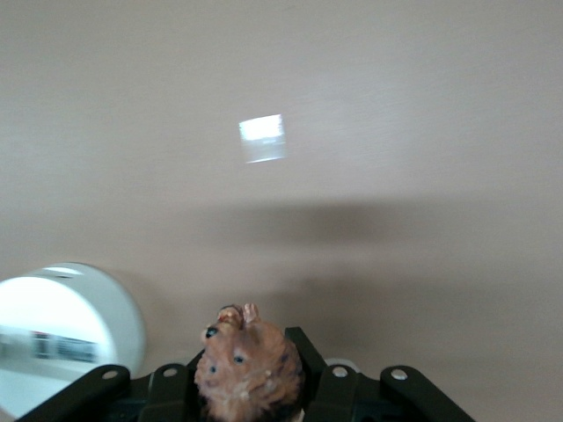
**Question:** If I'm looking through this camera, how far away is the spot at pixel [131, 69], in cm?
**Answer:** I'd estimate 24.3 centimetres.

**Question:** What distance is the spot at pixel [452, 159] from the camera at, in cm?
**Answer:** Maybe 22.0 centimetres.

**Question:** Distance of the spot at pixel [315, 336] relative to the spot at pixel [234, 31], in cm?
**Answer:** Roughly 22.2 centimetres in a straight line.

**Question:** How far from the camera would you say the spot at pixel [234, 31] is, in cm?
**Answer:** I'd estimate 22.9 centimetres.

